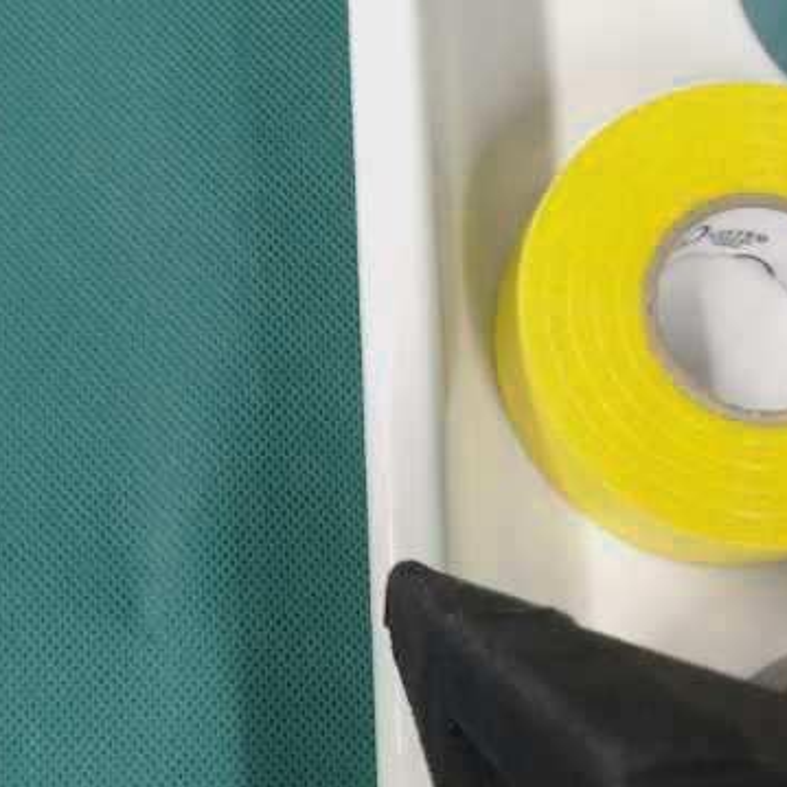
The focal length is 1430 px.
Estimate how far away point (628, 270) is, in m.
0.217
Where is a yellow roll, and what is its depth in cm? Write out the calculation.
Pixel: (612, 419)
Opposite edges: (706, 86), (706, 560)
Apparent span = 560 - 86 = 474 px
Physical span: about 7.4 cm
Distance from the camera = focal length * physical span / apparent span = 1430 * 7.4 / 474 = 22.3 cm
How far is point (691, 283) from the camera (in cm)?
23.6
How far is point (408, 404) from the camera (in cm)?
18.6
